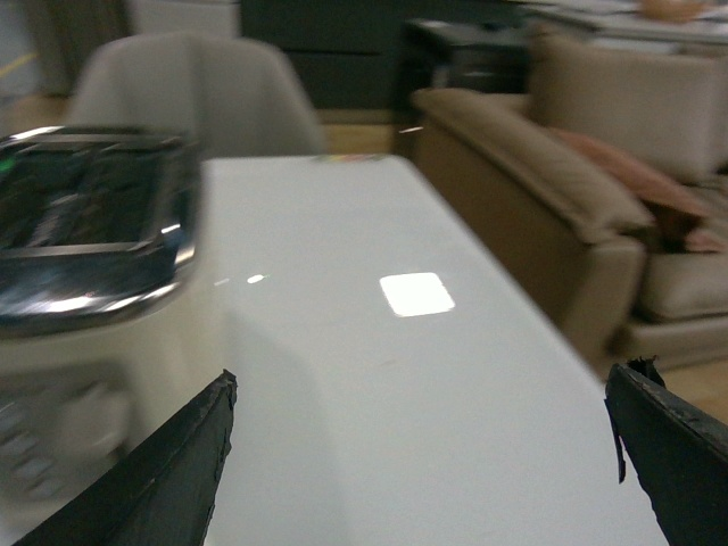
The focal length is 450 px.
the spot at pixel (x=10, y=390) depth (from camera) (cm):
20.4
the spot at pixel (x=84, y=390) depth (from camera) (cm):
21.5
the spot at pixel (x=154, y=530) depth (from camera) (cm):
6.9
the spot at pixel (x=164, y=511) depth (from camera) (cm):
7.2
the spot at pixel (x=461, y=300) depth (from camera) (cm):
54.3
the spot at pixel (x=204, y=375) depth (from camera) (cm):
27.6
